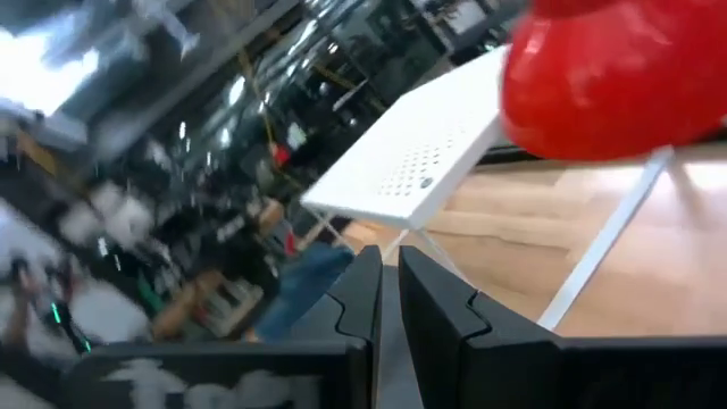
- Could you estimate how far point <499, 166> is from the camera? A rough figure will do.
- 54 cm
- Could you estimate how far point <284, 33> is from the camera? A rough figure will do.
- 409 cm
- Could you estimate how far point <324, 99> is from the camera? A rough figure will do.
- 426 cm
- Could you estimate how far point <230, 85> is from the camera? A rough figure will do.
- 385 cm
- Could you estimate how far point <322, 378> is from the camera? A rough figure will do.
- 3 cm
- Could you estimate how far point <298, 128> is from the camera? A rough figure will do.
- 413 cm
